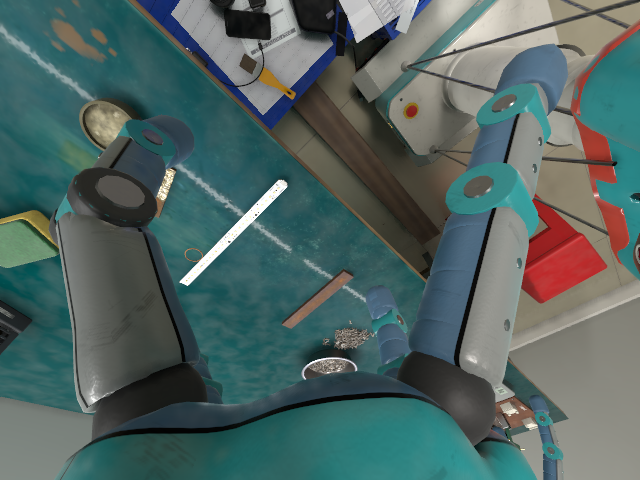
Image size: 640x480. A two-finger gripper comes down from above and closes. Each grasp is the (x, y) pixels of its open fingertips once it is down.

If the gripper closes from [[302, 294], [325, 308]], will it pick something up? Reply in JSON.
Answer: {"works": true}

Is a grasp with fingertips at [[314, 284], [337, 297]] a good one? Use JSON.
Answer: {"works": true}

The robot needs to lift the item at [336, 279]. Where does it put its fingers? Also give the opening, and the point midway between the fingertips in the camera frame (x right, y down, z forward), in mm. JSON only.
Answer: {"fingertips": [[305, 295], [324, 305]], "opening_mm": 50, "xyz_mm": [-10, 125, 545]}

